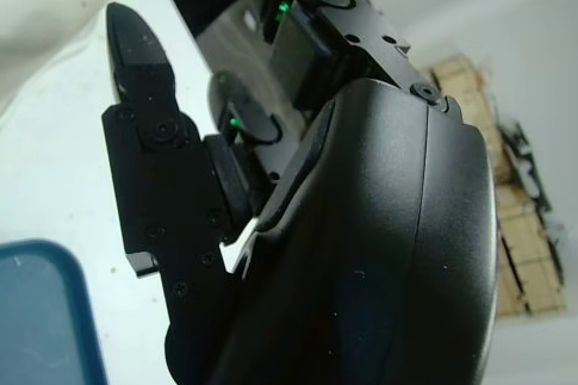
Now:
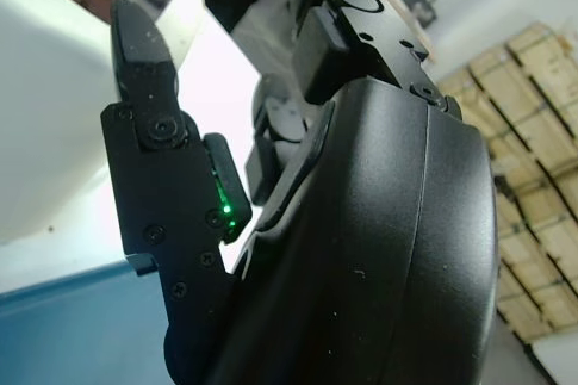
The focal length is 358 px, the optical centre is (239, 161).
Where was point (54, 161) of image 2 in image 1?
out of view
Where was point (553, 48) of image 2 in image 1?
[469, 80]
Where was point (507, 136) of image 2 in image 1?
hidden
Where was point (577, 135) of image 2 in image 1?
hidden
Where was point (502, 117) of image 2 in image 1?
hidden
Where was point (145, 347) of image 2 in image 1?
[6, 347]
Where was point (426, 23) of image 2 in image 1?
hidden
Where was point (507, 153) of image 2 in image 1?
hidden
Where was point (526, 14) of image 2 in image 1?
[454, 45]
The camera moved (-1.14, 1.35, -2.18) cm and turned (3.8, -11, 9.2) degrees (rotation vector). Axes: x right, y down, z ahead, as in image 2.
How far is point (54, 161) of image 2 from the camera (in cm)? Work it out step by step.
Same point in image 1: out of view, so can't triangulate
Depth by eye ≈ 15.7 cm
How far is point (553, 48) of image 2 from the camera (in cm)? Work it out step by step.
Same point in image 1: (469, 80)
Lens distortion: small
With the camera's turn undone = (469, 80) rotated by (-3.8, 11, -9.2) degrees = (558, 48)
Disparity in x = 558 - 553 = 5 px, too small to triangulate
Depth by eye ≈ 212.7 cm
